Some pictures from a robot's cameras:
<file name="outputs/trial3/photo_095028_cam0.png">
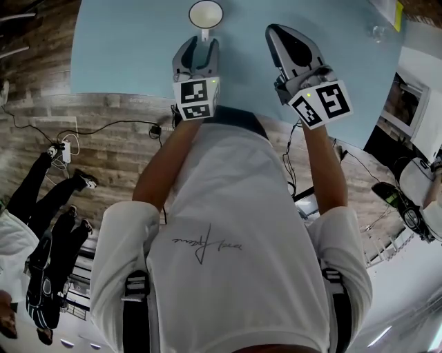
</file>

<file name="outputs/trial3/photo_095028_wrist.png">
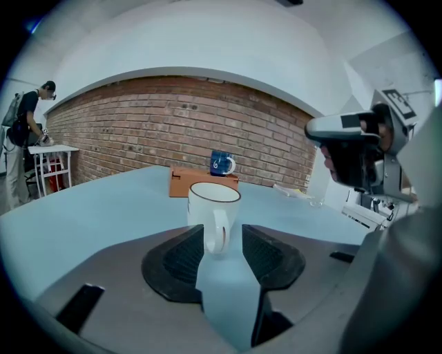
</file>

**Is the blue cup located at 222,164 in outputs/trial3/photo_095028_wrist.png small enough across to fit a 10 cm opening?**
yep

